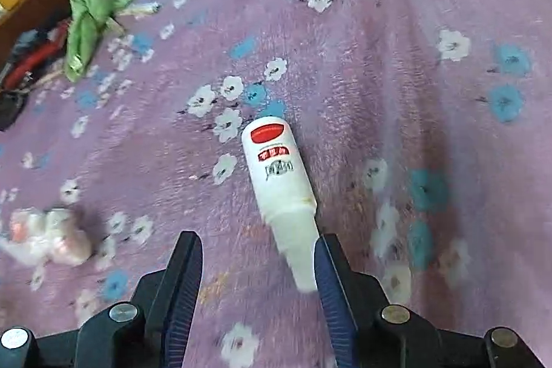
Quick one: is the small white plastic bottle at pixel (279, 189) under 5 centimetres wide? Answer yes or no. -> yes
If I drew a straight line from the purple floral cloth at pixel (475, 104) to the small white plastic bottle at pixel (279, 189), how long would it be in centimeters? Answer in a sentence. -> A string stretched from the purple floral cloth at pixel (475, 104) to the small white plastic bottle at pixel (279, 189) would measure 11.6 centimetres.
